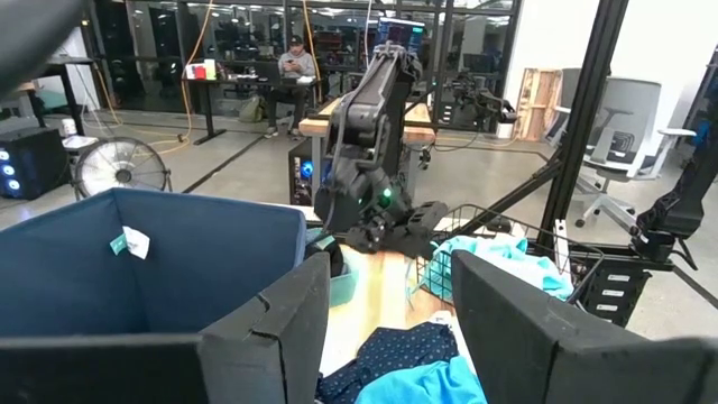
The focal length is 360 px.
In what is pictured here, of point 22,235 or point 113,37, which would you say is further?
point 113,37

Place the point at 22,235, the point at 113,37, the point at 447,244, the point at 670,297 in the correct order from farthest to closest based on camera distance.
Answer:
the point at 113,37 → the point at 670,297 → the point at 447,244 → the point at 22,235

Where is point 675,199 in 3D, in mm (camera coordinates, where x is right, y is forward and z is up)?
(657, 750, 13)

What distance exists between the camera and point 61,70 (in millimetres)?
3450

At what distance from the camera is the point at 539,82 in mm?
4477

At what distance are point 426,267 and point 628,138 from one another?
2.687 meters

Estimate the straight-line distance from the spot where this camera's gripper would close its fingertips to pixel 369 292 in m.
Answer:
0.619

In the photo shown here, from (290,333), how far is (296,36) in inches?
189.15

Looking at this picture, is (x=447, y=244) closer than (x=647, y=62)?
Yes

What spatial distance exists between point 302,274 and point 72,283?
0.458 metres

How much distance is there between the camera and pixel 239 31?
14.289ft

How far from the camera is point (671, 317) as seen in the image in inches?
77.48

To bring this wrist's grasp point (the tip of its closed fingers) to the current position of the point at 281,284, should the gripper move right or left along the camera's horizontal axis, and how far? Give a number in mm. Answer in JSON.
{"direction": "left", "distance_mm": 28}

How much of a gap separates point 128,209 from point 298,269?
45.3cm

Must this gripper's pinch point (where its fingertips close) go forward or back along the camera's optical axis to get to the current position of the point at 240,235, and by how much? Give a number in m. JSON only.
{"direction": "forward", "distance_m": 0.331}

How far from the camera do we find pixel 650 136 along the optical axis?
2.526 m

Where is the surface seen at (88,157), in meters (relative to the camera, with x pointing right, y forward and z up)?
(-1.932, 2.539, 0.338)

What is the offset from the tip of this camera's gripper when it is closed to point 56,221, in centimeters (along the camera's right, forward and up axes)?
(-34.1, 28.0, 0.1)

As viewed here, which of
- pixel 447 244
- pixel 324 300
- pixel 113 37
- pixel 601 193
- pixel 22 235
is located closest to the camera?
pixel 324 300

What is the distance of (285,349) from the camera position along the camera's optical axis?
0.062 m

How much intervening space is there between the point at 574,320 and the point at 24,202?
3.941 metres

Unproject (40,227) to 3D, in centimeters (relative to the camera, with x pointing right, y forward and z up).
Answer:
(-33.7, 37.8, -2.3)

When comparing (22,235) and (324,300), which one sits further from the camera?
(22,235)

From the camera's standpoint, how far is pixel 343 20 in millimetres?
4274

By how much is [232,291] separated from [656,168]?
326.5 cm

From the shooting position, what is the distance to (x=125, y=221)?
45.6 centimetres

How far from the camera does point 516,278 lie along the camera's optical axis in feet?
0.279
